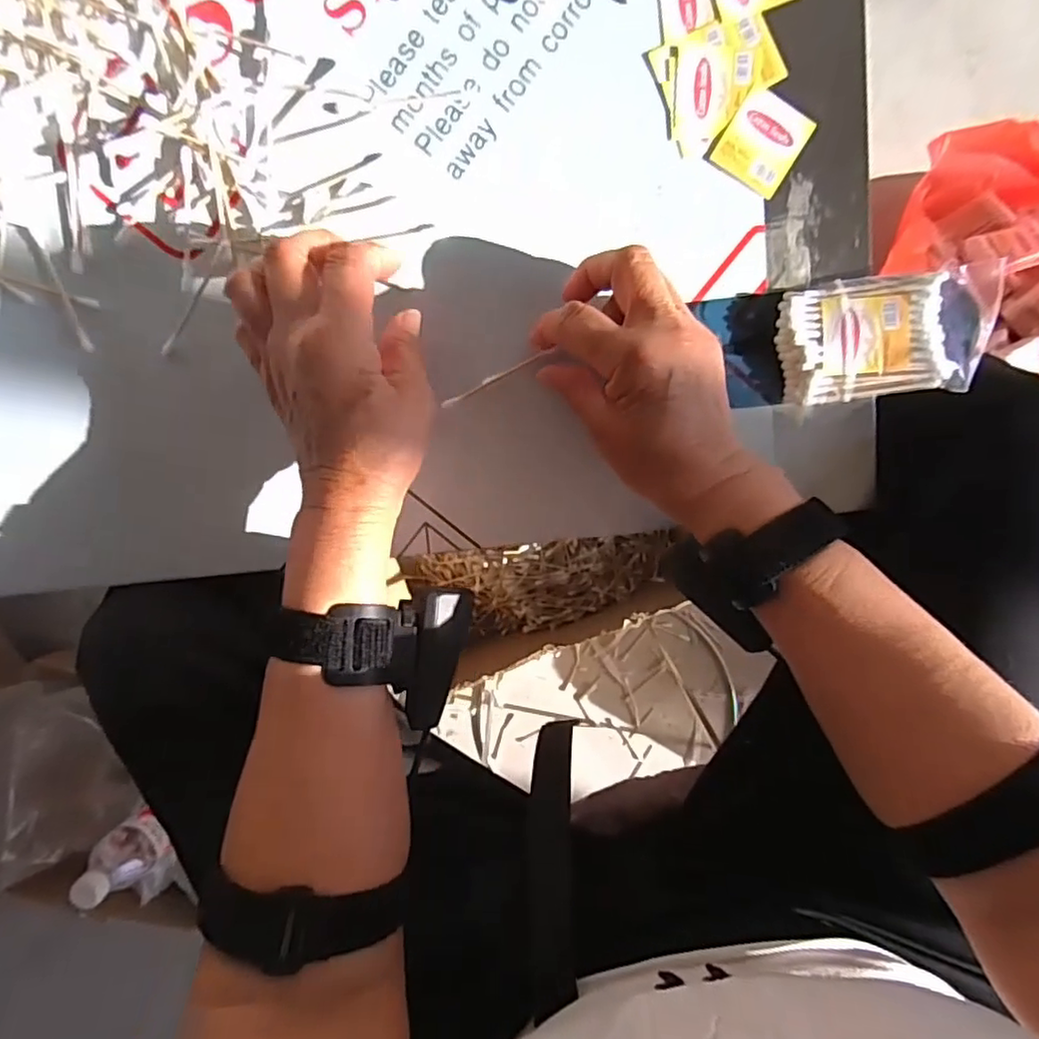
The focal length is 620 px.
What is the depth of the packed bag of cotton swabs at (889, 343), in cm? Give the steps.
Opposite edges: (774, 343), (998, 314)
Real size ≈ 12.1 cm
Size in the image = √((998 − 774)² + (343 − 314)²) = 226 px
Depth = focal length × real size ÷ size in the image = 620 × 12.1 ÷ 226 = 33.2 cm
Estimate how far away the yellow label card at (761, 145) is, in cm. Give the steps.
Opposite edges: (788, 103), (736, 181)
Real size ≈ 4.9 cm
Size in the image = √((788 − 736)² + (181 − 103)²) = 94 px
Depth = focal length × real size ÷ size in the image = 620 × 4.9 ÷ 94 = 32.3 cm
